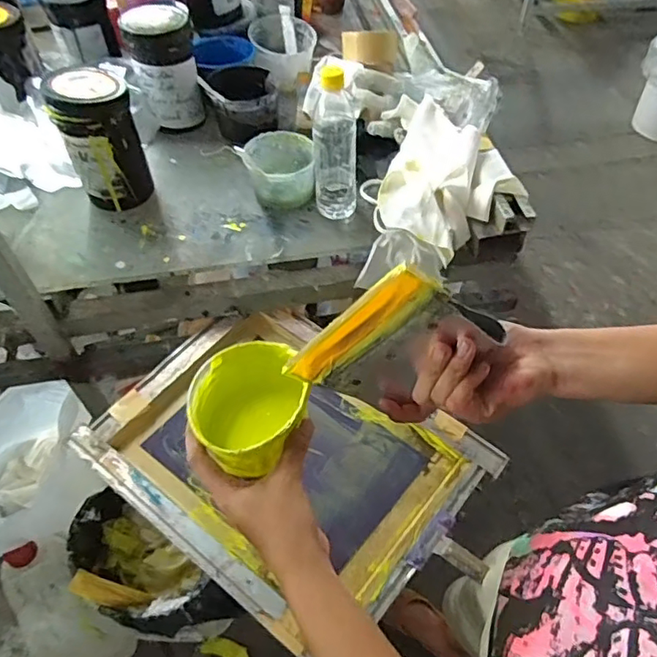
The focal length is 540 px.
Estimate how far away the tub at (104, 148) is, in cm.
80.6
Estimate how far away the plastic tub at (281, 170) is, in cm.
86.5
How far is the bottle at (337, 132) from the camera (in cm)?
77.6
